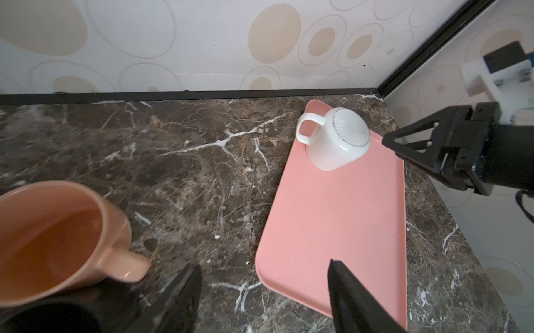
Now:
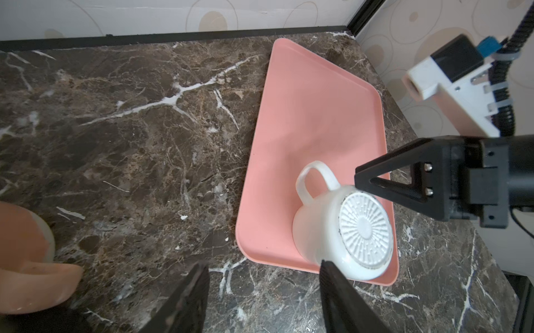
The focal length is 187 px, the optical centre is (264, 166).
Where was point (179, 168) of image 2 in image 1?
[219, 196]
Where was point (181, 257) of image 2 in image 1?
[210, 269]
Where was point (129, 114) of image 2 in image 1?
[191, 150]
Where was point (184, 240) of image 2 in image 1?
[214, 256]
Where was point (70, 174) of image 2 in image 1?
[147, 189]
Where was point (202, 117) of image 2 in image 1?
[242, 158]
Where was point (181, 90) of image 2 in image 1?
[230, 135]
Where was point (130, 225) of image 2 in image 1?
[179, 235]
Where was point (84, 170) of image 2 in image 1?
[156, 188]
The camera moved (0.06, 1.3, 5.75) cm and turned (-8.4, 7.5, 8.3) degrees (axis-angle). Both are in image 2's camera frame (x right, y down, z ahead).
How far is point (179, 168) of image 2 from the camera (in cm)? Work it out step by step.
In image 1: (219, 196)
Lens distortion: small
Without the rotation = (219, 196) rotated by (8.4, -7.5, -8.3) degrees = (196, 177)
Disparity in x = 196 - 179 = 17 px
Pixels from centre = 196 - 264 = -68 px
Depth = (focal length × move right - pixels from centre × move ahead) / disparity = (187 × 0.06 - (-68) × 5.75) / 17 = (11.22 - (-391)) / 17 = 402.22 / 17 = 23.7 cm
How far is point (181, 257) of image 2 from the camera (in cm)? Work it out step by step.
In image 1: (210, 269)
Lens distortion: small, but non-square pixels can throw off triangulation
Estimated depth ≈ 20.6 cm
